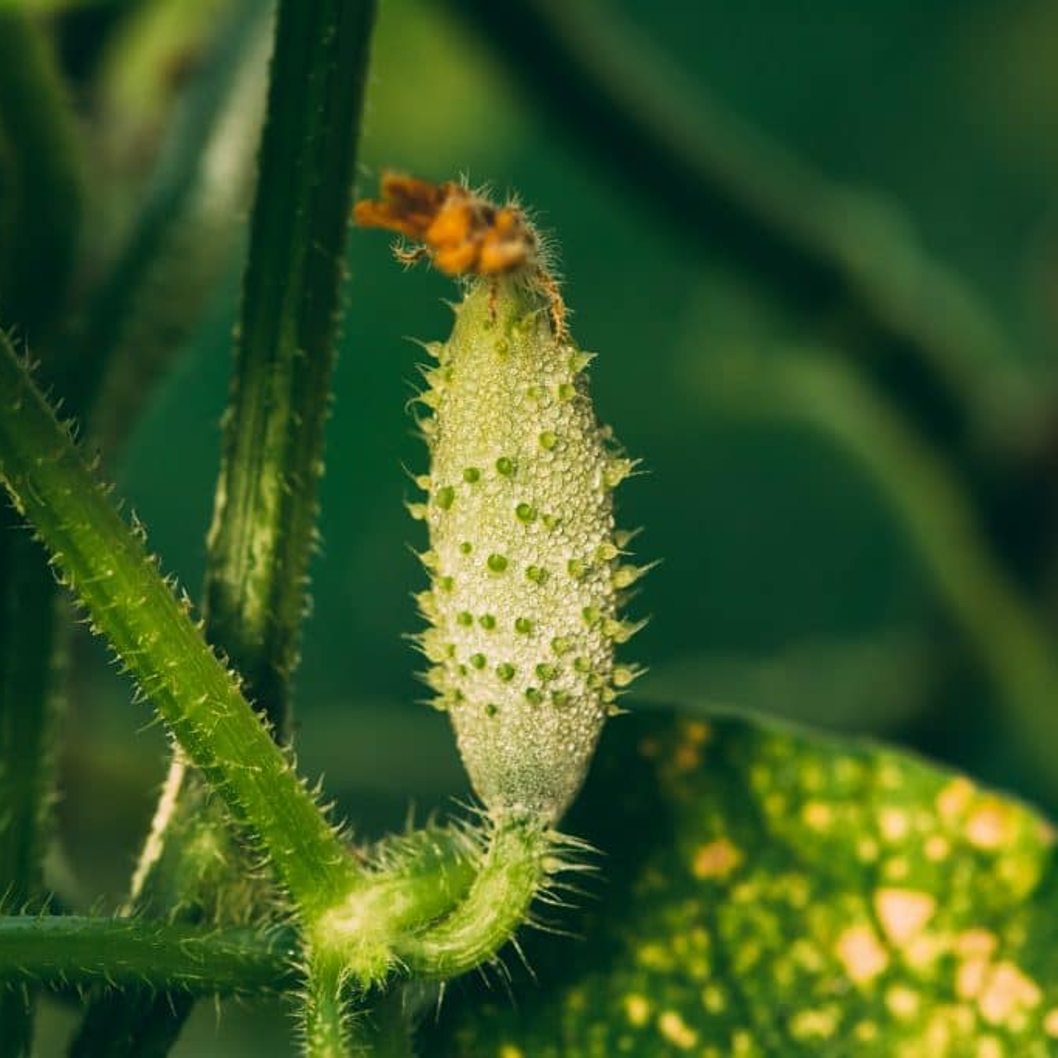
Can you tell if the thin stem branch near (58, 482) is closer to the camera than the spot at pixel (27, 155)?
yes
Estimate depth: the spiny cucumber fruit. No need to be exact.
about 21 centimeters
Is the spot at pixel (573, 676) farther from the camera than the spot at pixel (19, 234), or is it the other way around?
the spot at pixel (19, 234)
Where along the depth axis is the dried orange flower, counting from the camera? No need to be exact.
about 20 centimeters
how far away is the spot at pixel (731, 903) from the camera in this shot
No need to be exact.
about 25 centimeters
